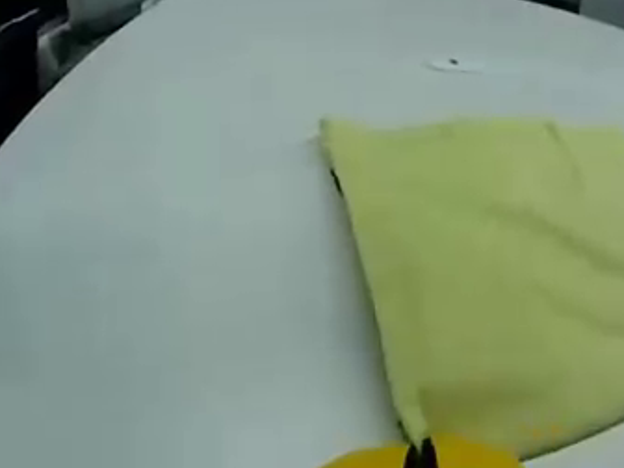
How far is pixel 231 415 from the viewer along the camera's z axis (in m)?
0.132

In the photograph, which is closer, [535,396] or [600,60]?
[535,396]

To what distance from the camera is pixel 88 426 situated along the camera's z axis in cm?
12.8

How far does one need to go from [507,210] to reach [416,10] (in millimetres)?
520

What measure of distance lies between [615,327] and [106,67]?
21.96 inches

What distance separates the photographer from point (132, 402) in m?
0.136

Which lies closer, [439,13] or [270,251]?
[270,251]

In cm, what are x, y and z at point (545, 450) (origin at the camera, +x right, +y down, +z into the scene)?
(8.0, 7.8, 10.7)

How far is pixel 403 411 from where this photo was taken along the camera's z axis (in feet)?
0.402

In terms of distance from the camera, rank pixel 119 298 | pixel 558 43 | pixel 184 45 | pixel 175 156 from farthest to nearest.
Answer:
pixel 558 43 → pixel 184 45 → pixel 175 156 → pixel 119 298

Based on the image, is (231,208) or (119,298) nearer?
(119,298)

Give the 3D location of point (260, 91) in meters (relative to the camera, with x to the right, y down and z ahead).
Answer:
(-0.047, -0.118, 0.315)

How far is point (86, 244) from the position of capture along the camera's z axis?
20.0 centimetres

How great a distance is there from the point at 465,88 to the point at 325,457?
12.57 inches

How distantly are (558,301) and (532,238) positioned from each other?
3.7 centimetres

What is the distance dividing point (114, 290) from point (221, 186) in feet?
0.280

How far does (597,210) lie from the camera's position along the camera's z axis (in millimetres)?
178

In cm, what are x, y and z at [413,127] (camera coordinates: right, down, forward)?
(6.7, -7.4, 25.7)

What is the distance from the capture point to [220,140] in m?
0.263

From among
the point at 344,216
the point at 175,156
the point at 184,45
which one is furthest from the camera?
the point at 184,45

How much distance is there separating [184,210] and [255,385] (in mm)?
111

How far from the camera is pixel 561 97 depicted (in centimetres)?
32.4

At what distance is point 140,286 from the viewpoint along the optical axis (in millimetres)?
177
